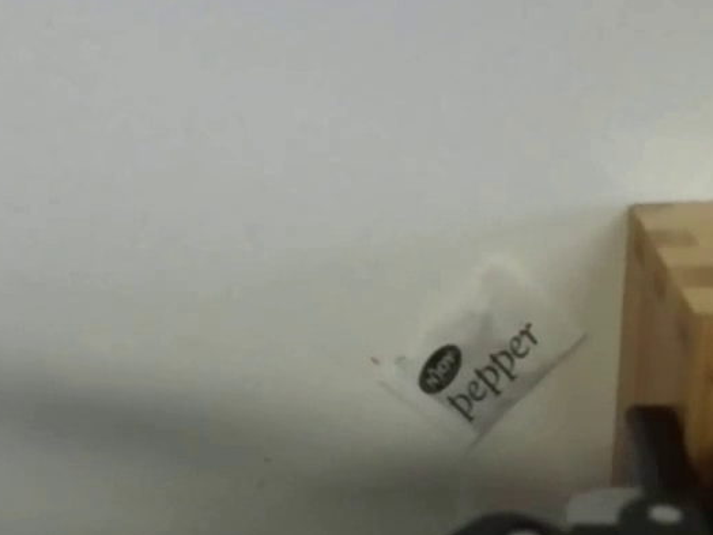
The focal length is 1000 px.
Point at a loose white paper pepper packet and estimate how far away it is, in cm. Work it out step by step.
Pixel: (490, 355)
Edges: (415, 409), (541, 291)
Size in the image = √((541 − 415)² + (409 − 291)²) = 173 px
Actual size ≈ 3.8 cm
Distance = focal length × actual size / size in the image = 1000 × 3.8 / 173 = 22.0 cm
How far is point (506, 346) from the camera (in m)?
0.21
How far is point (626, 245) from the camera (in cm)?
20.3
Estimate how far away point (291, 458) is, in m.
0.22
